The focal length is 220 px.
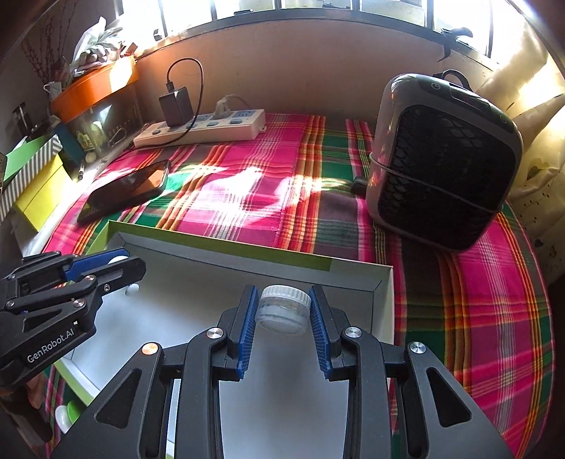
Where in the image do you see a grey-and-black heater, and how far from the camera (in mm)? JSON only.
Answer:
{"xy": [441, 162], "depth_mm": 106}

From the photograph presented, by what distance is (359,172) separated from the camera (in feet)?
0.769

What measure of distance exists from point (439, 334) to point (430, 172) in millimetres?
115

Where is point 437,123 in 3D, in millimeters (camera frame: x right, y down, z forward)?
(94, -68, 92)

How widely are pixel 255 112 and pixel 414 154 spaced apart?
0.277m

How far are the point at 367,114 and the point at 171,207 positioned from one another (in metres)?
0.370

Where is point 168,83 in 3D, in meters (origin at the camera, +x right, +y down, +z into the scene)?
(-0.192, -0.263, 0.266)

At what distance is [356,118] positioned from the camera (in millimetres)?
342

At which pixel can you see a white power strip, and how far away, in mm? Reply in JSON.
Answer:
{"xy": [201, 128], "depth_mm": 293}

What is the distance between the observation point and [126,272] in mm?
117

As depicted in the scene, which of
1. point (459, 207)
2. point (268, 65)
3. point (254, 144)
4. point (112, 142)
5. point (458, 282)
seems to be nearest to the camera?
point (459, 207)

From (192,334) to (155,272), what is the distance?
0.220 ft

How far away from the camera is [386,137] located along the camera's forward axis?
0.402 feet

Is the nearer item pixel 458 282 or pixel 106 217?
pixel 458 282

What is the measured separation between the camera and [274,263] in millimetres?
141

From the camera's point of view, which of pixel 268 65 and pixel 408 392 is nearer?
pixel 408 392

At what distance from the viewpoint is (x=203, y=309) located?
0.142 metres

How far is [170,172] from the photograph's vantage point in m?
0.261

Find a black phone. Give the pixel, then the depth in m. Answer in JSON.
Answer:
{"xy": [127, 189], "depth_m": 0.233}

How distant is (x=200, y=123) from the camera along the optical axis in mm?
308

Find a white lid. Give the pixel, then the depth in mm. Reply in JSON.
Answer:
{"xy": [285, 293], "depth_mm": 101}
